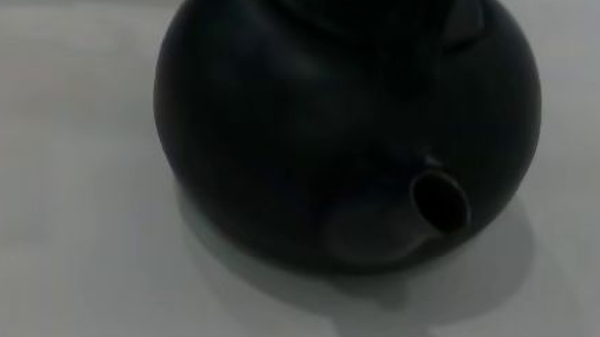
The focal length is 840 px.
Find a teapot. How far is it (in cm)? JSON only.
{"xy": [347, 89], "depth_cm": 23.7}
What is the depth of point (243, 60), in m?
0.25
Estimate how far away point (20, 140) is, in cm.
32.2
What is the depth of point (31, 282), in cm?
27.2
